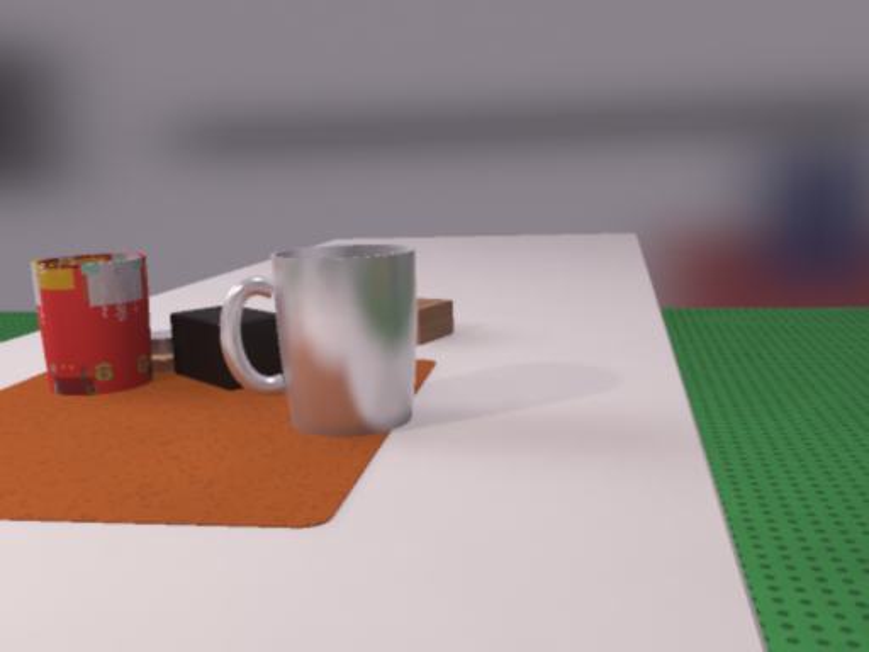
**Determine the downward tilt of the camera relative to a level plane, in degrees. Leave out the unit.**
10

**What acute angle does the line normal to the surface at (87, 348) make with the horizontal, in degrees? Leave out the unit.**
2

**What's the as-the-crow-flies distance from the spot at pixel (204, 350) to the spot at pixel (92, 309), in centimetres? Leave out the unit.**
7.0

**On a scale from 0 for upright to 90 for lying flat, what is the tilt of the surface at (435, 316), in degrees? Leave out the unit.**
1

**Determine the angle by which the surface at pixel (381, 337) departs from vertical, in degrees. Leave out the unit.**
3

